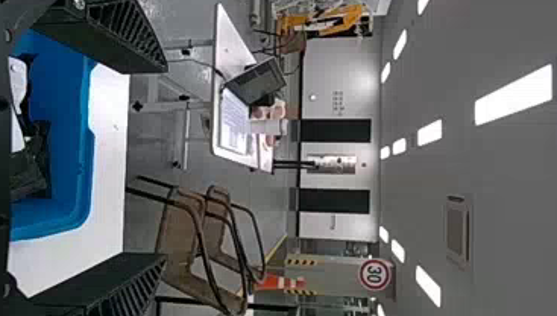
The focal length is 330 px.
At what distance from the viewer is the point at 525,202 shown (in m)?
2.645

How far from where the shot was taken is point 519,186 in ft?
8.958

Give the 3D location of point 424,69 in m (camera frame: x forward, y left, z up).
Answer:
(5.592, -2.509, 1.529)

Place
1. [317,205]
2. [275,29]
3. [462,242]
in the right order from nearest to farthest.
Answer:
[462,242] < [275,29] < [317,205]

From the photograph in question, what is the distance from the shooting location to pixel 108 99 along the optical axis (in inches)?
22.20

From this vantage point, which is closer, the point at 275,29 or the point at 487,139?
the point at 487,139

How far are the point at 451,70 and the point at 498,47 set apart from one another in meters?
1.255

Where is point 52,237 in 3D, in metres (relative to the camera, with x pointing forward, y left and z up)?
(0.450, 0.305, -0.108)

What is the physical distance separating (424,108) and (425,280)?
2.836m

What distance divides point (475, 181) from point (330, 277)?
16.844 ft

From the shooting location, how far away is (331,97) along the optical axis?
900.7 centimetres

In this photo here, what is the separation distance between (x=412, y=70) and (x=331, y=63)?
2829mm

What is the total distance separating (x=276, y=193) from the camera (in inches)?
289.06

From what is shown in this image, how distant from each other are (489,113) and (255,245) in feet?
12.131

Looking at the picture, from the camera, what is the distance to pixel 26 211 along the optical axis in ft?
1.226

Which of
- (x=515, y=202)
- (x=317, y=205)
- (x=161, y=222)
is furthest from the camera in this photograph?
(x=317, y=205)

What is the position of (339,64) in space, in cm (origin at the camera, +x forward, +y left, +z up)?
(879.1, -163.1, 249.9)

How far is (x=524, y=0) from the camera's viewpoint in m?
2.728

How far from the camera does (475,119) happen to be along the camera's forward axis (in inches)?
137.64

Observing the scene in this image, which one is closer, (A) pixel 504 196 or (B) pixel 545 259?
(B) pixel 545 259

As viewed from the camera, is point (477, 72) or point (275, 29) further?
point (275, 29)

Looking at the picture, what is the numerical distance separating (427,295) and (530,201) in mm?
3162

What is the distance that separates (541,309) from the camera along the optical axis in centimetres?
243.0
